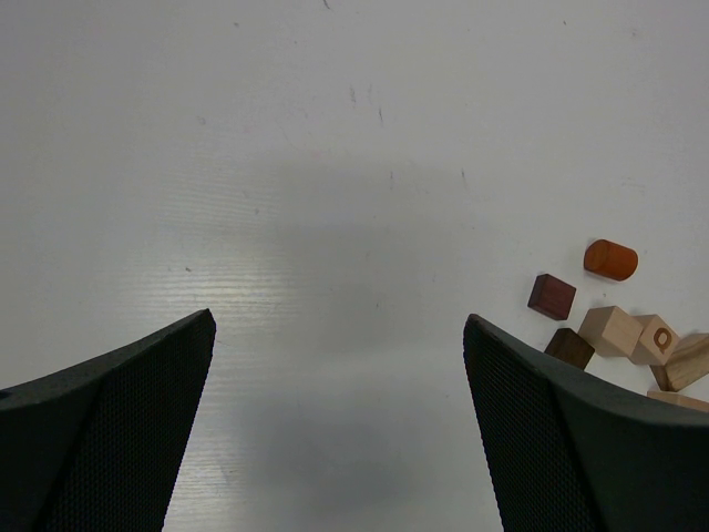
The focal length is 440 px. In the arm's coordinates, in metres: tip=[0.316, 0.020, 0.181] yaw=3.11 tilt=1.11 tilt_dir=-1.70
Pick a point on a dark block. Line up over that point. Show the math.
Dark block: pixel (552, 296)
Where the gripper would land: (299, 343)
Gap right in the image ≈ 0.200 m
Gap up in the image ≈ 0.041 m
Image right, in the arm's axes = (cos(yaw), sin(yaw)) = (cos(3.11), sin(3.11)) = (-1.000, 0.032)
Image up, in the arm's axes = (-sin(yaw), cos(yaw)) = (-0.032, -1.000)
Move = gap right × image right + gap up × image up = 0.200 × (-1.000, 0.032) + 0.041 × (-0.032, -1.000) = (-0.201, -0.035) m
Goal = tip + move = (0.316, 0.020) + (-0.201, -0.035) = (0.115, -0.015) m
Length of the move = √((-0.201)² + (-0.035)²) = 0.204 m
Lined up already (within 0.02 m)? 0.204 ≥ 0.02, so no
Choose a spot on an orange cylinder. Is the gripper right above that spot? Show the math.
Orange cylinder: pixel (609, 259)
Where the gripper would land: (299, 343)
Gap right in the image ≈ 0.247 m
Gap up in the image ≈ 0.071 m
Image right, in the arm's axes = (cos(yaw), sin(yaw)) = (cos(3.11), sin(3.11)) = (-1.000, 0.032)
Image up, in the arm's axes = (-sin(yaw), cos(yaw)) = (-0.032, -1.000)
Move = gap right × image right + gap up × image up = 0.247 × (-1.000, 0.032) + 0.071 × (-0.032, -1.000) = (-0.249, -0.063) m
Goal = tip + move = (0.316, 0.020) + (-0.249, -0.063) = (0.067, -0.043) m
Length of the move = √((-0.249)² + (-0.063)²) = 0.257 m
Lined up (within 0.02 m)? 0.257 ≥ 0.02, so no
